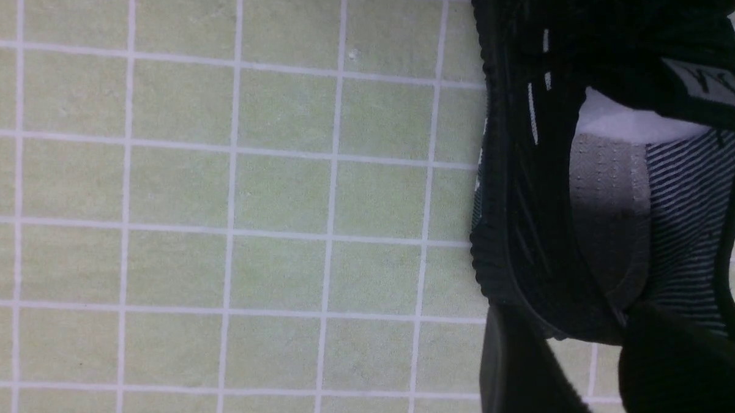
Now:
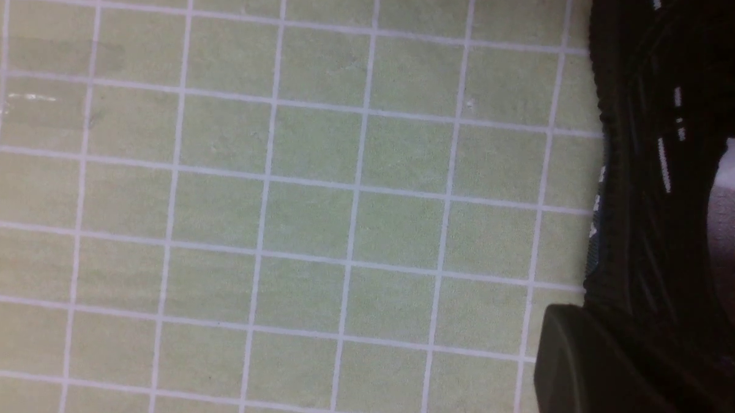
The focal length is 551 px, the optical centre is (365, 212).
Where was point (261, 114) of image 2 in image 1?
[116, 69]
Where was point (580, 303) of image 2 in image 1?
[471, 258]
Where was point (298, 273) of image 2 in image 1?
[173, 246]
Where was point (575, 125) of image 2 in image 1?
[462, 77]
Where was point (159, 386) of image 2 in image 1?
[22, 378]
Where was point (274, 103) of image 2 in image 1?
[131, 57]
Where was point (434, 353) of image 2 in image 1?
[328, 320]
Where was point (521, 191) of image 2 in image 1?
[410, 148]
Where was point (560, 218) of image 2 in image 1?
[451, 174]
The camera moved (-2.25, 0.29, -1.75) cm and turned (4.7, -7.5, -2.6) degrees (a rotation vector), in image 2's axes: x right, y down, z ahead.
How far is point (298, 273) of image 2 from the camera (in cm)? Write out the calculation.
In image 1: (173, 246)
Lens distortion: small
With the camera's turn undone = (173, 246) rotated by (-4.7, 7.5, 2.6) degrees = (247, 283)
Shift in x = 247 - 298 = -51 px
Pixels from centre = 247 - 365 = -118 px
Depth = (focal length × move right - pixels from centre × move ahead) / shift = (551 × (-2.25) - (-118) × (-1.75)) / (-51) = (-1239.75 - 206.5) / (-51) = -1446.25 / (-51) = 28.4 cm
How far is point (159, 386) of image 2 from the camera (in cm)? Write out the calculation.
In image 1: (22, 378)
Lens distortion: small
With the camera's turn undone = (22, 378) rotated by (-4.7, 7.5, 2.6) degrees = (100, 401)
Shift in x = 100 - 159 = -59 px
Pixels from centre = 100 - 365 = -265 px
Depth = (focal length × move right - pixels from centre × move ahead) / shift = (551 × (-2.25) - (-265) × (-1.75)) / (-59) = (-1239.75 - 463.75) / (-59) = -1703.5 / (-59) = 28.9 cm
